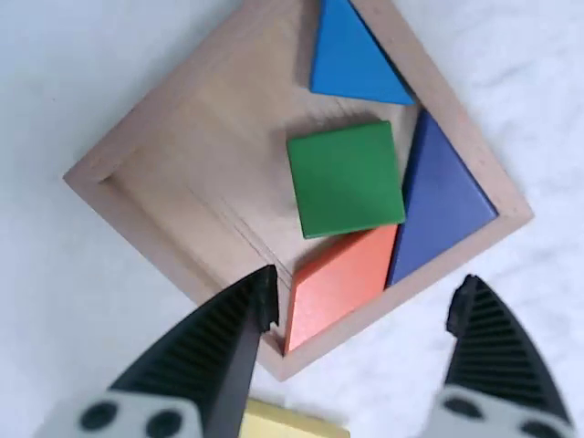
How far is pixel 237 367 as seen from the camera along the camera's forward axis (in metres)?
0.094

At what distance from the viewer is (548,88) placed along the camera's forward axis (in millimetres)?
135

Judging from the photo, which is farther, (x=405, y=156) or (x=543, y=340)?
(x=543, y=340)

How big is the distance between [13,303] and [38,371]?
3.5cm

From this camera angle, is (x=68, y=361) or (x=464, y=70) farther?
(x=68, y=361)

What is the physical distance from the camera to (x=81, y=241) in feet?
0.504

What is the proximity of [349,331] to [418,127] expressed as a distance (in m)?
0.081

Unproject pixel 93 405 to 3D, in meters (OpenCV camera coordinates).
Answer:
(-0.037, 0.033, 0.073)

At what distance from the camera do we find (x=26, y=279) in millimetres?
159

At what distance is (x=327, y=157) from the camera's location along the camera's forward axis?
132 mm

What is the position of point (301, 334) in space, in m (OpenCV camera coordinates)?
(0.000, 0.045, 0.161)

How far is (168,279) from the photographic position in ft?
0.504

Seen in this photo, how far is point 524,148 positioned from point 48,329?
0.195m

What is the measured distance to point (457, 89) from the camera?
0.442 feet

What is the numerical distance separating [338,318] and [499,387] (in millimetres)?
82

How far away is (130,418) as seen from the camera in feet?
0.234

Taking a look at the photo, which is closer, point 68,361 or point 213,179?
point 213,179

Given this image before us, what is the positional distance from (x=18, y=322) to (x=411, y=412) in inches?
6.79

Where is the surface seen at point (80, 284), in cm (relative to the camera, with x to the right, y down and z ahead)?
(-8.6, 2.5, 16.0)

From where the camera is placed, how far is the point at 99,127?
0.138 m
